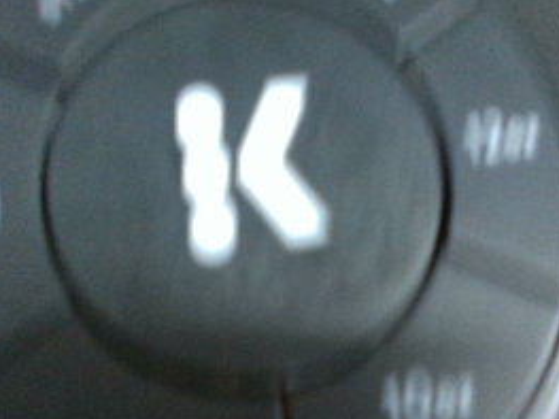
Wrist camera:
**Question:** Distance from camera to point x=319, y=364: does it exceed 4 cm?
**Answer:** Yes.

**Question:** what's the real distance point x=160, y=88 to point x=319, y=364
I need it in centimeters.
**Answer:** 3.1 cm.

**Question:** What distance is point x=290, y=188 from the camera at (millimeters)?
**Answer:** 64 mm.

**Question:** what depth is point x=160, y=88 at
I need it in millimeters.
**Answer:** 66 mm.

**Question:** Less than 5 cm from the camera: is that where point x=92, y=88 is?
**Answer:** No.

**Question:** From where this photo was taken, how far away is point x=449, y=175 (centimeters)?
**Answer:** 6.6 cm.

